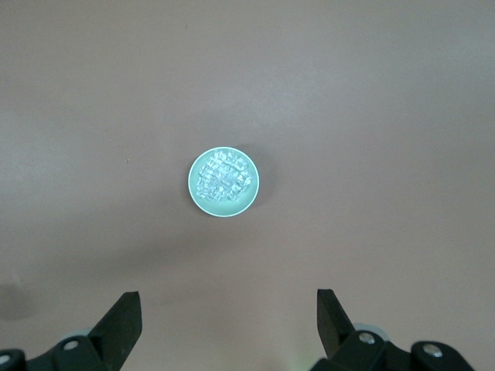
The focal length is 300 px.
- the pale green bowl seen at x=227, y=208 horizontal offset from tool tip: left by 3 centimeters
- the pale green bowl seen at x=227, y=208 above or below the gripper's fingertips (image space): above
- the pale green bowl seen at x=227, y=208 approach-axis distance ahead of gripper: 43 centimeters
